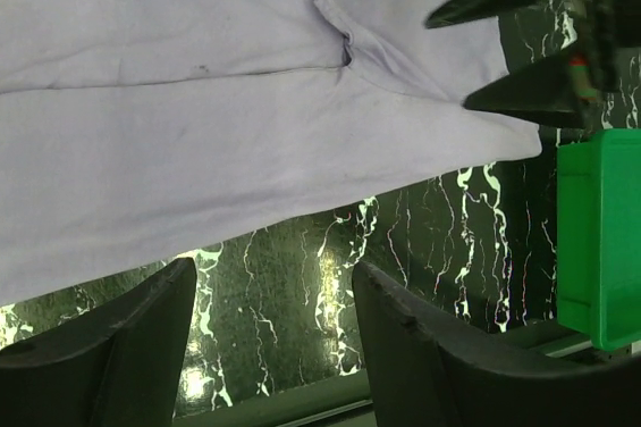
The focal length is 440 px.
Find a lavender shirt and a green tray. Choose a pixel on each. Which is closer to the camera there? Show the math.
Lavender shirt: at (143, 105), depth ~ 32.6 cm
Green tray: at (596, 242), depth ~ 48.5 cm
Compare the depths: 32.6 < 48.5
Answer: lavender shirt
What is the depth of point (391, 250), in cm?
43.4
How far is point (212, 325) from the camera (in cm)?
36.2
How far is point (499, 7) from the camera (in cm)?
25.8
